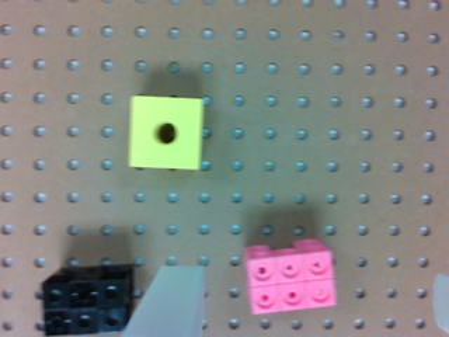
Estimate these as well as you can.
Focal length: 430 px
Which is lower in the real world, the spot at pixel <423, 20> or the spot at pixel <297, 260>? The spot at pixel <423, 20>.
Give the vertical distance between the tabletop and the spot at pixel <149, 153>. 0.031 m.
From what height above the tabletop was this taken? 0.338 m.
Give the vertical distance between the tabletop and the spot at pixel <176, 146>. 0.031 m.
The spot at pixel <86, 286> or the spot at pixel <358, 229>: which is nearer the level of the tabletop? The spot at pixel <358, 229>.
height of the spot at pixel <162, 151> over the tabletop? 0.031 m.
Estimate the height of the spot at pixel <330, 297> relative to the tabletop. 0.039 m.
